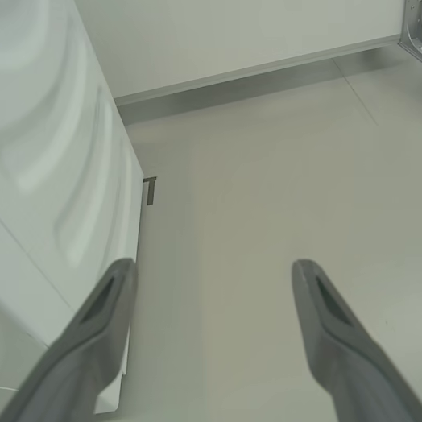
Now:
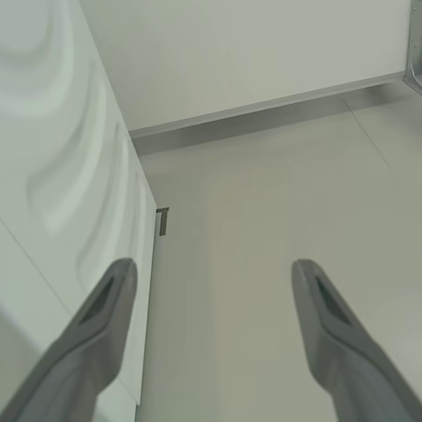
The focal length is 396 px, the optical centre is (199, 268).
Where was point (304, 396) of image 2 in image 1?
[292, 364]
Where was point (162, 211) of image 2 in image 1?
[149, 180]
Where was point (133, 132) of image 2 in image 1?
[118, 99]
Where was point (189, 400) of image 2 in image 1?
[176, 370]
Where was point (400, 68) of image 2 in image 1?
[396, 30]
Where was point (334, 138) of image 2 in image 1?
[327, 104]
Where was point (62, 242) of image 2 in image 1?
[38, 205]
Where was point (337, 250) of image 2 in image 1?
[328, 218]
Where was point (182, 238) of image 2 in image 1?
[170, 208]
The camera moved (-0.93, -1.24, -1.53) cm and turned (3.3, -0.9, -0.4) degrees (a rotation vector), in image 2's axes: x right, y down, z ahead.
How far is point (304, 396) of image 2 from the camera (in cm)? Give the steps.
In image 1: (292, 364)
Lens distortion: small
Corrected for the turn = (292, 364) rotated by (-3.3, 0.9, 0.4) degrees = (299, 390)
Parallax in y = 390 - 396 = -6 px, too small to triangulate
Depth by eye: about 49.5 cm
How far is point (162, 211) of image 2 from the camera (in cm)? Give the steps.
In image 1: (149, 180)
Lens distortion: small
Corrected for the turn = (149, 180) rotated by (-3.3, 0.9, 0.4) degrees = (156, 203)
Parallax in y = 203 - 211 = -8 px, too small to triangulate
Depth by eye: about 87.5 cm
